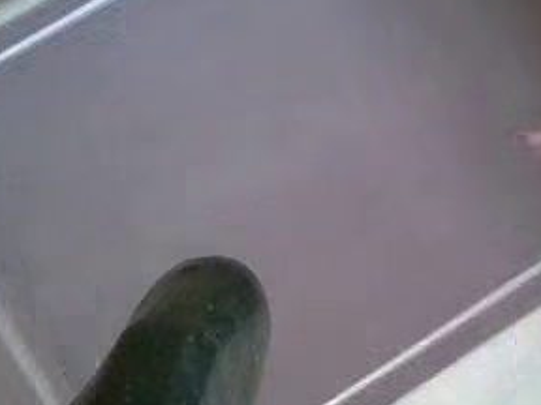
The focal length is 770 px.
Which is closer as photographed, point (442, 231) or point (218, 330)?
point (218, 330)

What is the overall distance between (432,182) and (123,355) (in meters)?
0.61

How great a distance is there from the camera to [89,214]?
681 mm

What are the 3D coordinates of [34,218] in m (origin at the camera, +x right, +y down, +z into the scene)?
(-0.198, 0.015, 0.685)

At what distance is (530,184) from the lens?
650 millimetres

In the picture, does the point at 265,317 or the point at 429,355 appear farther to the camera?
the point at 429,355

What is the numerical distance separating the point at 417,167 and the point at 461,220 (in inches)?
2.35

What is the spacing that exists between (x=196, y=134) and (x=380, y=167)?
0.536 ft

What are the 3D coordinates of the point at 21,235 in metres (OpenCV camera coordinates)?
(-0.209, 0.029, 0.682)

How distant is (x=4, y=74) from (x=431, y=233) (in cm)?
40.0

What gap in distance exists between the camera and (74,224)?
2.231 feet

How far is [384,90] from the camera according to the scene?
686mm

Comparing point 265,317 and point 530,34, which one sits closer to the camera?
point 265,317

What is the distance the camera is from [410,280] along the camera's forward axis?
64.2 cm

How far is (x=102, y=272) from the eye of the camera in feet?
2.19

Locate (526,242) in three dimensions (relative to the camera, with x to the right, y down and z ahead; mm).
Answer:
(221, 34, 639)

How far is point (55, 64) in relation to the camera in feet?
2.34

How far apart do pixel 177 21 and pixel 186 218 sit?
0.591 feet

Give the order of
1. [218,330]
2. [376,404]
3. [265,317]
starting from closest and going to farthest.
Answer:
[218,330]
[265,317]
[376,404]

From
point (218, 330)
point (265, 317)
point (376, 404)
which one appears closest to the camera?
point (218, 330)

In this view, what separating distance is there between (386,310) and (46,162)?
0.32m

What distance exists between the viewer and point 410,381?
624 millimetres

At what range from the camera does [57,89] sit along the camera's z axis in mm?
709
